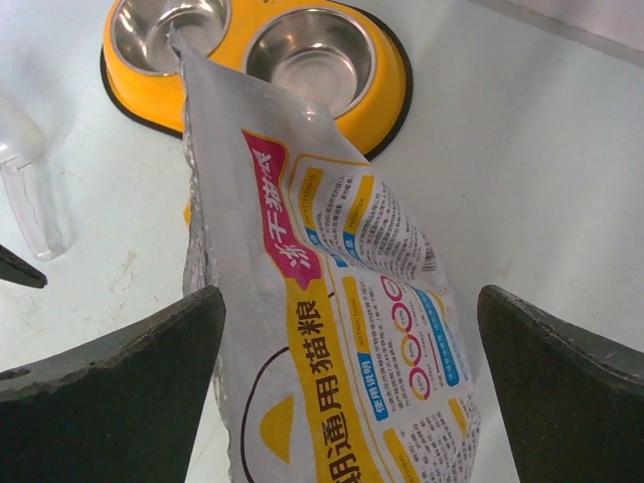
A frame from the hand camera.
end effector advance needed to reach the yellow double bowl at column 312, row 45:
395 mm
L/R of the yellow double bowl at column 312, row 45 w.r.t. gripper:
left
